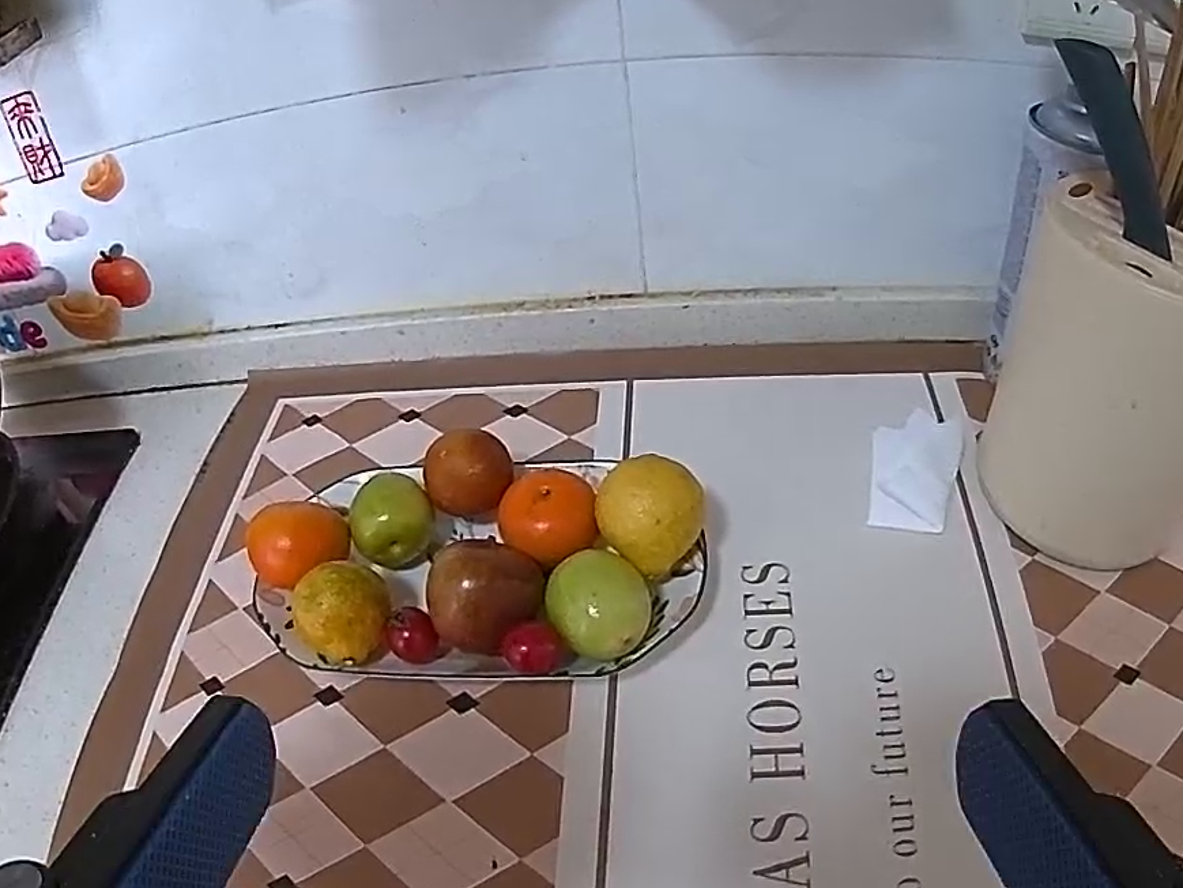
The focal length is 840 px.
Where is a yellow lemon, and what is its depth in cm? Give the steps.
Position in the image: (650, 515)
Edge pixels: (606, 475), (696, 546)
Apparent size = sqrt((696 - 606)**2 + (546 - 475)**2) = 115 px
Physical size ~ 6.2 cm
Distance from the camera = focal length * physical size / apparent size = 840 * 6.2 / 115 = 45.3 cm
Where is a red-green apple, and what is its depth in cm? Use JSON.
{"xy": [483, 593], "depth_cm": 42.9}
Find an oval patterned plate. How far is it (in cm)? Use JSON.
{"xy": [688, 597], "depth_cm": 45.6}
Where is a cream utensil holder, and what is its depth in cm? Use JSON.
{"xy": [1126, 392], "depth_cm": 38.0}
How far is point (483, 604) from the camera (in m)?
0.428
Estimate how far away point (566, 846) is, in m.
0.387
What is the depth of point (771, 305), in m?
0.618
